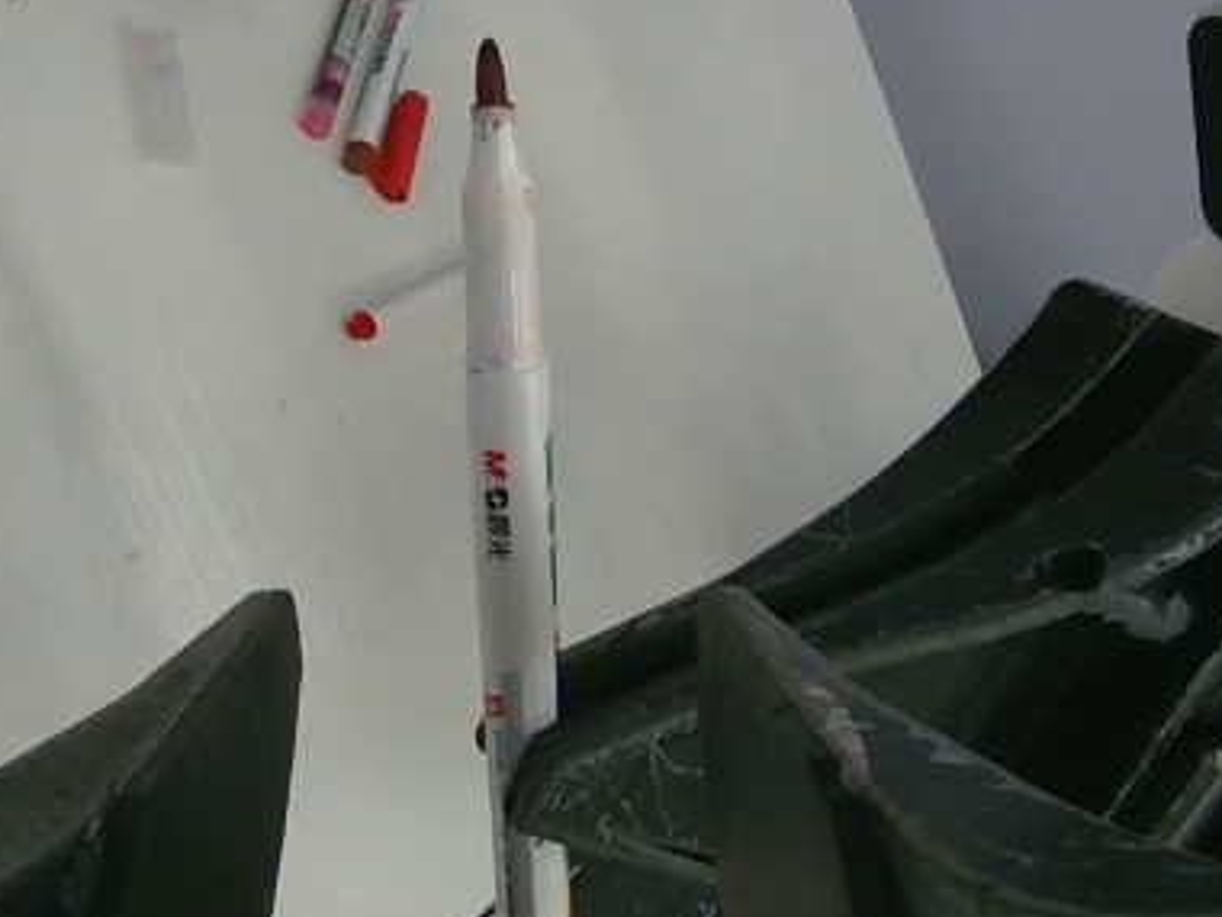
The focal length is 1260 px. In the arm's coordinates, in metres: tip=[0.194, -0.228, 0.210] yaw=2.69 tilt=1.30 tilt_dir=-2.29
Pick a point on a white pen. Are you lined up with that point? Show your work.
White pen: pixel (503, 291)
Where the gripper would land if lowered straight down: (478, 613)
Offset right in the image ≈ -0.015 m
Offset up in the image ≈ 0.031 m
Image right, in the arm's axes = (cos(yaw), sin(yaw)) = (cos(2.69), sin(2.69)) = (-0.900, 0.436)
Image up, in the arm's axes = (-sin(yaw), cos(yaw)) = (-0.436, -0.900)
Move = offset right * image right + offset up * image up = -0.015 * (-0.900, 0.436) + 0.031 * (-0.436, -0.900) = (0.000, -0.034) m
New position = tip + move = (0.194, -0.228) + (0.000, -0.034) = (0.194, -0.262) m
Length of the move = sqrt(0.000^2 + (-0.034)^2) = 0.034 m
Lined up (within 0.02 m)? 0.034 >= 0.02, so no
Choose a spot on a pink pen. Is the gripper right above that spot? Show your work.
Pink pen: pixel (358, 1)
Where the gripper would land if lowered straight down: (478, 613)
Offset right in the image ≈ 0.109 m, after correcting for the viewing angle (in raw pixels, the point is left of the landing spot)
Offset up in the image ≈ 0.247 m
Image right, in the arm's axes = (cos(yaw), sin(yaw)) = (cos(2.69), sin(2.69)) = (-0.900, 0.436)
Image up, in the arm's axes = (-sin(yaw), cos(yaw)) = (-0.436, -0.900)
Move = offset right * image right + offset up * image up = 0.109 * (-0.900, 0.436) + 0.247 * (-0.436, -0.900) = (-0.206, -0.175) m
New position = tip + move = (0.194, -0.228) + (-0.206, -0.175) = (-0.012, -0.403) m
Length of the move = sqrt((-0.206)^2 + (-0.175)^2) = 0.270 m
Lined up (within 0.02 m)? 0.270 >= 0.02, so no
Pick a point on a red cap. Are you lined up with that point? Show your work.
Red cap: pixel (410, 114)
Where the gripper would land if lowered straight down: (478, 613)
Offset right in the image ≈ 0.134 m, after correcting for the viewing angle (in raw pixels, the point is left of the landing spot)
Offset up in the image ≈ 0.215 m
Image right, in the arm's axes = (cos(yaw), sin(yaw)) = (cos(2.69), sin(2.69)) = (-0.900, 0.436)
Image up, in the arm's axes = (-sin(yaw), cos(yaw)) = (-0.436, -0.900)
Move = offset right * image right + offset up * image up = 0.134 * (-0.900, 0.436) + 0.215 * (-0.436, -0.900) = (-0.214, -0.135) m
New position = tip + move = (0.194, -0.228) + (-0.214, -0.135) = (-0.020, -0.363) m
Length of the move = sqrt((-0.214)^2 + (-0.135)^2) = 0.253 m
Lined up (within 0.02 m)? 0.253 >= 0.02, so no
